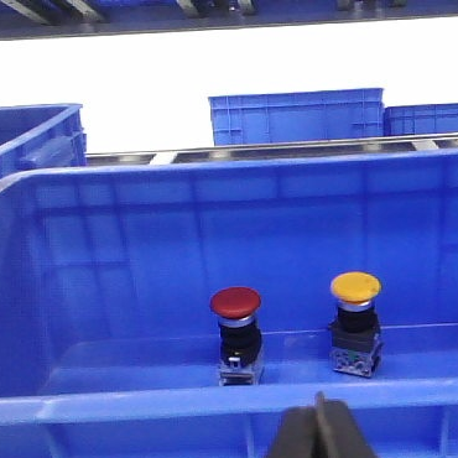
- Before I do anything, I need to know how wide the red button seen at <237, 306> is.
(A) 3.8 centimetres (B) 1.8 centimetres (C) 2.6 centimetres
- (A) 3.8 centimetres
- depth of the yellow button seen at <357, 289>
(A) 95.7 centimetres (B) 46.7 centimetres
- (B) 46.7 centimetres
